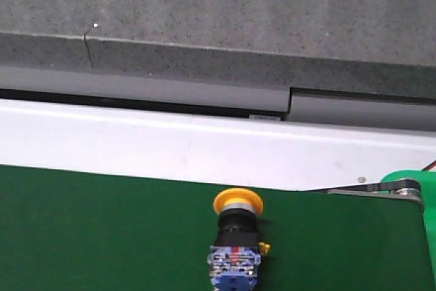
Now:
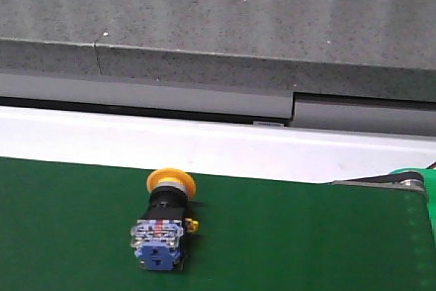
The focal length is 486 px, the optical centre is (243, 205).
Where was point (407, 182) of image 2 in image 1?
[404, 191]
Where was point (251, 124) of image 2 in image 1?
[247, 118]
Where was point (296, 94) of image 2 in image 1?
[292, 89]
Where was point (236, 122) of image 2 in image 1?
[231, 115]
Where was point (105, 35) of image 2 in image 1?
[95, 26]
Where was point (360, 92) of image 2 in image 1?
[358, 88]
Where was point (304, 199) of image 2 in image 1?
[299, 209]
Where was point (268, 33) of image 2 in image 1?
[264, 24]
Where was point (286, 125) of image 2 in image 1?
[282, 119]
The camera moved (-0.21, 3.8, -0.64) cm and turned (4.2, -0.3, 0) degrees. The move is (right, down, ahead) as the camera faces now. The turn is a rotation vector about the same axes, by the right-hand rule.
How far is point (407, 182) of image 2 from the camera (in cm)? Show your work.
In image 1: (404, 191)
Lens distortion: small
Corrected for the turn = (404, 191) rotated by (-4.2, 0.3, 0) degrees = (407, 227)
Shift in y = 227 - 182 = 45 px
Pixels from centre = 227 - 205 = 22 px
Depth = (focal length · move down - pixels from centre · move ahead) / shift = (486 · 3.8 - 22 · (-0.64)) / 45 = (1846.8 - (-14.08)) / 45 = 1860.88 / 45 = 41.4 cm
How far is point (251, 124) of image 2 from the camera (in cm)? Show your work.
In image 1: (247, 118)
Lens distortion: small
Corrected for the turn = (247, 118) rotated by (-4.2, 0.3, 0) degrees = (249, 154)
Shift in y = 154 - 124 = 30 px
Pixels from centre = 154 - 205 = -51 px
Depth = (focal length · move down - pixels from centre · move ahead) / shift = (486 · 3.8 - (-51) · (-0.64)) / 30 = (1846.8 - 32.64) / 30 = 1814.16 / 30 = 60.5 cm
